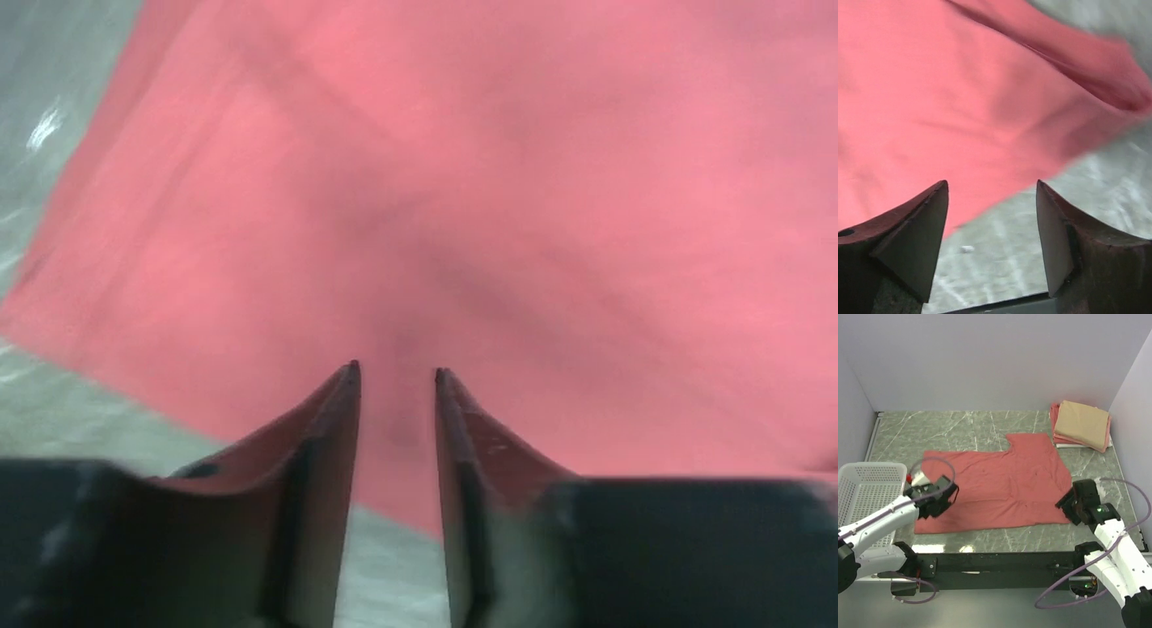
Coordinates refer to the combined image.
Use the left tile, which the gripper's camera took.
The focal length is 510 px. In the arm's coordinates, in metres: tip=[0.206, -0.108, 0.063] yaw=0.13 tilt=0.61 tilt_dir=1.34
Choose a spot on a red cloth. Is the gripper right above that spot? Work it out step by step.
Red cloth: at (524, 196)
Going straight down, the gripper lands at: (371, 322)
Gap right in the image ~ 0.057 m
Gap up in the image ~ 0.047 m
Image right, in the arm's axes = (cos(yaw), sin(yaw)) = (cos(0.13), sin(0.13)) = (0.992, 0.130)
Image up, in the arm's axes = (-sin(yaw), cos(yaw)) = (-0.130, 0.992)
Move = gap right * image right + gap up * image up = 0.057 * (0.992, 0.130) + 0.047 * (-0.130, 0.992) = (0.050, 0.054) m
New position = tip + move = (0.206, -0.108) + (0.050, 0.054) = (0.256, -0.054) m
Length of the move = sqrt(0.050**2 + 0.054**2) = 0.074 m
Lined up (within 0.02 m)? 0.074 >= 0.02, so no
